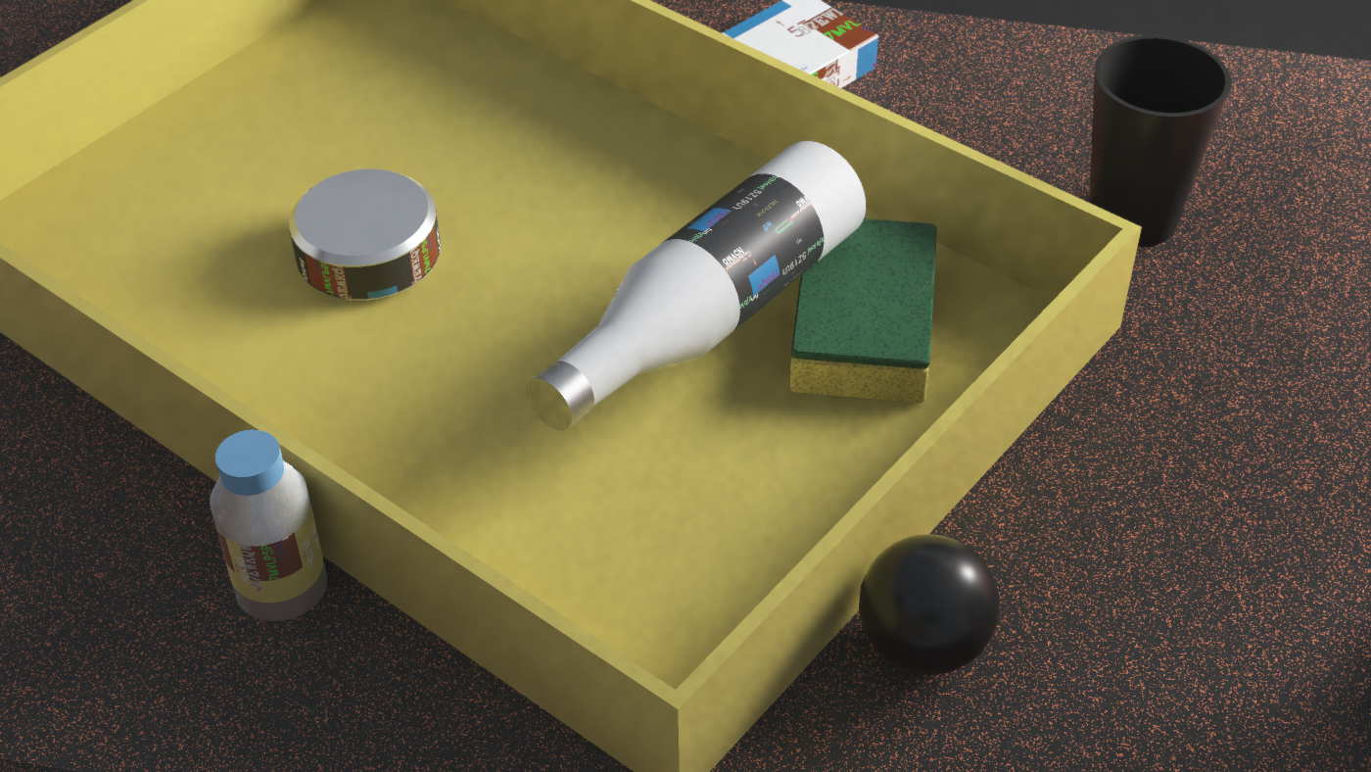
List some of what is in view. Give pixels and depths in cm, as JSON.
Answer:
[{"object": "cup", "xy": [1151, 144], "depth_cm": 107.9}]

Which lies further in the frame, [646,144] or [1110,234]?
[646,144]

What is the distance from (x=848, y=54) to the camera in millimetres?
1240

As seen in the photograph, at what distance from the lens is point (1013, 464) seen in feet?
3.37

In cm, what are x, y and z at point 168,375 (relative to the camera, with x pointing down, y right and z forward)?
(-0.5, -26.3, 98.0)

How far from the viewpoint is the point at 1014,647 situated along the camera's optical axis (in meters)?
0.94

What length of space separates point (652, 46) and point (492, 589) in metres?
0.46

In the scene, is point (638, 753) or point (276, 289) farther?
point (276, 289)

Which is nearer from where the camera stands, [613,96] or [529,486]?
[529,486]

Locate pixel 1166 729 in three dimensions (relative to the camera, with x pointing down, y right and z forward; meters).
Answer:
(0.162, 0.227, 0.909)

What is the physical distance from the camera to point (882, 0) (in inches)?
62.37

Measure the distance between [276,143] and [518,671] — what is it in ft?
1.49

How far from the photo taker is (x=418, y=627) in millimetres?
955

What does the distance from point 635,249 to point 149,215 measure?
298 millimetres

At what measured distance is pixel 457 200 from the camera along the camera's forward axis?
117.7 cm

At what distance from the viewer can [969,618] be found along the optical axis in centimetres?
89.0

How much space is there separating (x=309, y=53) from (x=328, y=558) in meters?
0.44

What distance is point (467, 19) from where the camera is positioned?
1.31 meters
